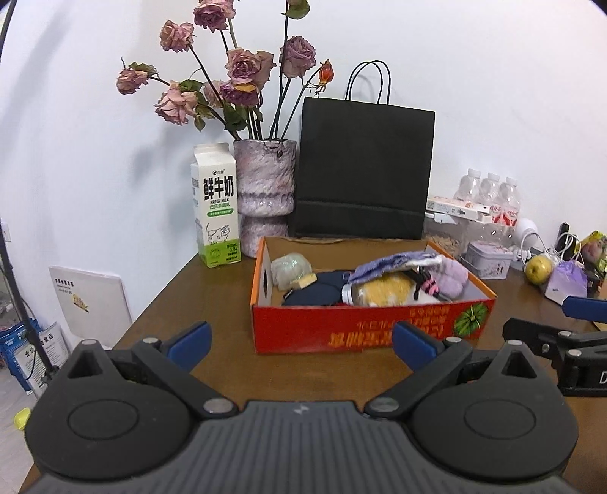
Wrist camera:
Operator: The milk carton near <216, 205> is how far from the black paper bag near <362, 171>? Use m. Roughly is fine. Format: JSON
Robot: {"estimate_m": 0.28}
Operator: The apple near <538, 269> is how far from the point at <327, 134>? Use m. Roughly is fine. Format: JSON
Robot: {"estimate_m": 0.55}
Operator: The brown table near <182, 304> is how far from the yellow plush near <383, 291>? Use m. Roughly is fine. Format: JSON
Robot: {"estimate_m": 0.30}
Operator: The point at <365, 213> is how far from the point at <268, 46>? Use m. Roughly is fine. Format: JSON
Robot: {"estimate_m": 0.43}
Operator: The purple cloth near <395, 262> is how far from the point at <86, 182>? Use m. Roughly is fine. Format: JSON
Robot: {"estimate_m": 0.86}
